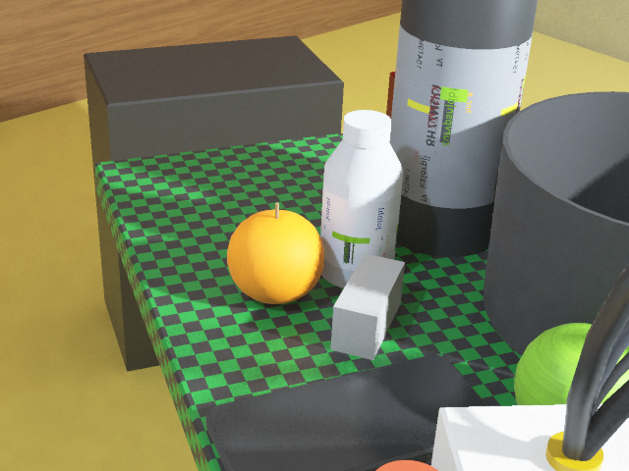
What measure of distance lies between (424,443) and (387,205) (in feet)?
0.553

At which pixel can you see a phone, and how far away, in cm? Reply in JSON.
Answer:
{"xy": [342, 419], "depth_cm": 52.1}

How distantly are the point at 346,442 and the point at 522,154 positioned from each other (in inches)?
9.68

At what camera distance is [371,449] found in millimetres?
502

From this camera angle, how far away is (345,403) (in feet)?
1.745

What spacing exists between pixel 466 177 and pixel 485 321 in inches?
3.96

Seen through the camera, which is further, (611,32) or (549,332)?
(611,32)

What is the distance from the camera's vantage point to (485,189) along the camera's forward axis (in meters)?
0.661

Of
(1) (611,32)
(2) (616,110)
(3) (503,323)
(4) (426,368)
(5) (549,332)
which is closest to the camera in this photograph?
(5) (549,332)

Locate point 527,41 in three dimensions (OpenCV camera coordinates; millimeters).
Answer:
(138, -126, 622)

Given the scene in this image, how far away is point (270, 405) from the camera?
1.732ft

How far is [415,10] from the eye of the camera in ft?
2.010

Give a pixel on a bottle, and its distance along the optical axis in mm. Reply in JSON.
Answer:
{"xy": [360, 196], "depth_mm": 607}

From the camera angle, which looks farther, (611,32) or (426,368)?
(611,32)

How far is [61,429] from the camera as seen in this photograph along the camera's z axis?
1.795 meters

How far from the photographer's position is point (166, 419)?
183.0 cm

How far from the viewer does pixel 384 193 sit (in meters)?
0.609

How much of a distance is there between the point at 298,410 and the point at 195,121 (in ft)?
4.078

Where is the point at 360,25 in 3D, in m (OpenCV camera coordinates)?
(0.184, -0.848, 3.862)
